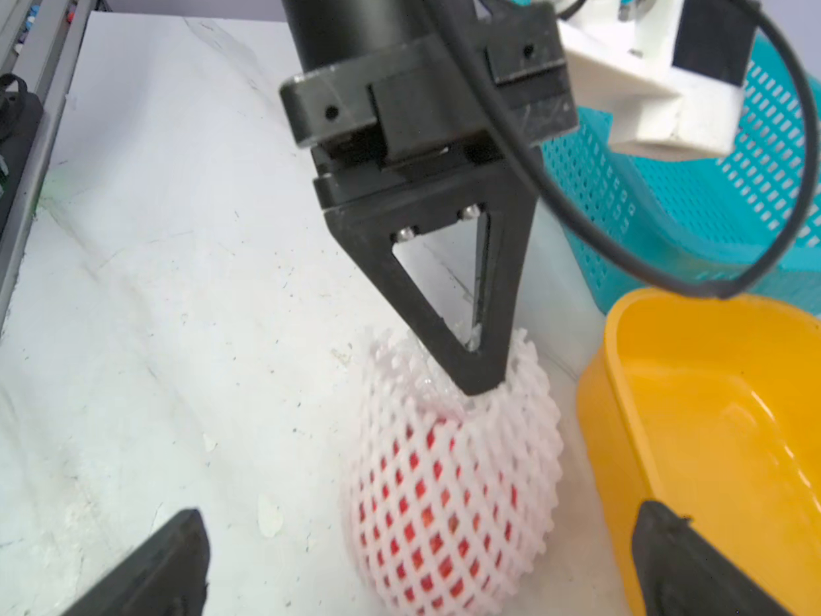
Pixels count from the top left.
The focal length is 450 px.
From the tips of the fingers, how far forward along the approach axis is the yellow tray at (737, 415) (metres)? Format: JSON
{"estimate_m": 0.157}
quick check: the yellow tray at (737, 415) left or right of the tool tip
Format: JSON
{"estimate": "right"}
